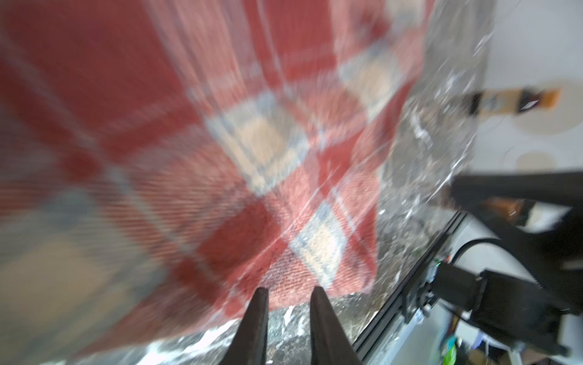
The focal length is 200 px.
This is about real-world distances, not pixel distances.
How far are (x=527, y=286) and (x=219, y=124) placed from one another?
428 millimetres

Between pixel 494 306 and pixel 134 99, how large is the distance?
452 millimetres

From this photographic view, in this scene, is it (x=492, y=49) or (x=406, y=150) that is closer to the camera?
(x=406, y=150)

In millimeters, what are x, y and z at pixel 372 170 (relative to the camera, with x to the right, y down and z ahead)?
(70, -10, 171)

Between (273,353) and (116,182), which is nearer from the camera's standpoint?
(116,182)

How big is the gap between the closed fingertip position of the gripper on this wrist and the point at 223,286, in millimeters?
39

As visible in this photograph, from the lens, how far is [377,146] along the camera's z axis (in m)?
0.17

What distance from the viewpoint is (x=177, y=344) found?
0.377ft

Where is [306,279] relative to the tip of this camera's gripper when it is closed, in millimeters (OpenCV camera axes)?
(13, 13, 51)

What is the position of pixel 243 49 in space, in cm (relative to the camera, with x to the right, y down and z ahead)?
(-2.0, -5.4, 8.9)

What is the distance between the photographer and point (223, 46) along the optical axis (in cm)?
8.4

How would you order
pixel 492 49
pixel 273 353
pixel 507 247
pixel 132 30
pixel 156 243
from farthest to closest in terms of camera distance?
pixel 492 49, pixel 273 353, pixel 507 247, pixel 156 243, pixel 132 30

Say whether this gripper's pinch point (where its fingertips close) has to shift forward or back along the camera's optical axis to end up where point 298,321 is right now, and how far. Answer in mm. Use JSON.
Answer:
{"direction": "forward", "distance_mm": 85}

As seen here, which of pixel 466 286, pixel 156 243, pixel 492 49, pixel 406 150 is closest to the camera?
pixel 156 243

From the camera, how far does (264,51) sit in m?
0.09

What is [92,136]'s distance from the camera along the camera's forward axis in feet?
0.24

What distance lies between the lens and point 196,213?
0.10 meters

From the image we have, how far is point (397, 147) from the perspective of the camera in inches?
9.22

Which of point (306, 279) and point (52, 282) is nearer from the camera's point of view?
point (52, 282)

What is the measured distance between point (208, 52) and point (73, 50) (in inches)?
1.61

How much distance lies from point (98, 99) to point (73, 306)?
7.9 centimetres

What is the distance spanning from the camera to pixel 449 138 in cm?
34.3

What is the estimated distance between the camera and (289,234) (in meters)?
0.13

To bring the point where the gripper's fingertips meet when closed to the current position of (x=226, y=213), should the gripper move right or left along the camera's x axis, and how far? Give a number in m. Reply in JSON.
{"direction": "left", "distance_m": 0.031}

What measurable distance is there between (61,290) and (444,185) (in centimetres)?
47.3

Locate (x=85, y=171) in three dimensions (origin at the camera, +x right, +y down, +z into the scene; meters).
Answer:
(-0.074, -0.004, 0.074)

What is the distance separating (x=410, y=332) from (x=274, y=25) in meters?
0.51
